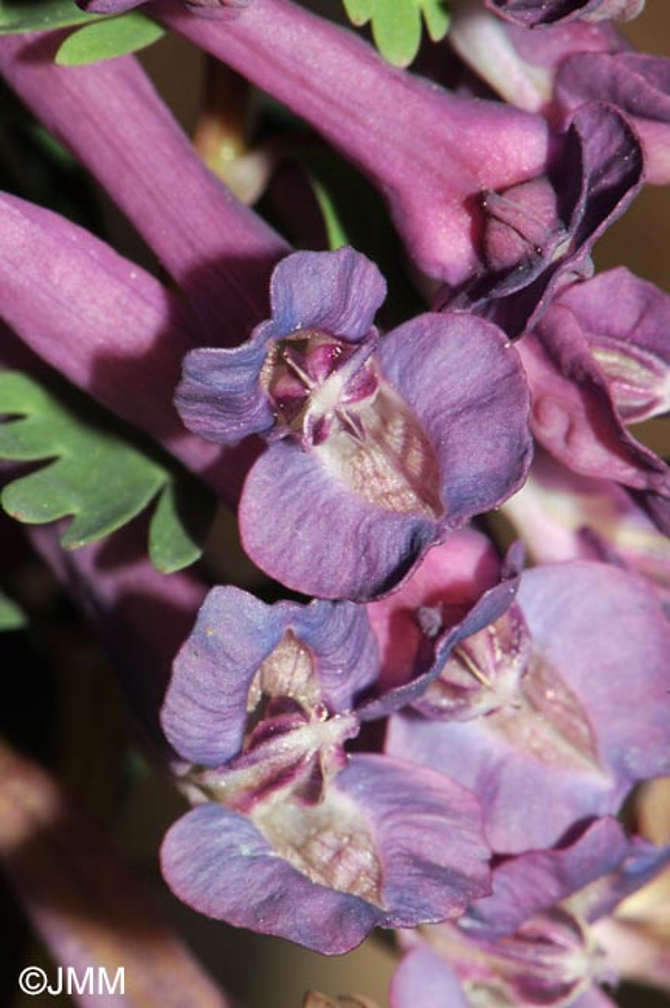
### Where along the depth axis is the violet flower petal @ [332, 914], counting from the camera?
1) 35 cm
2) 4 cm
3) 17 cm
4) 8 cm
4

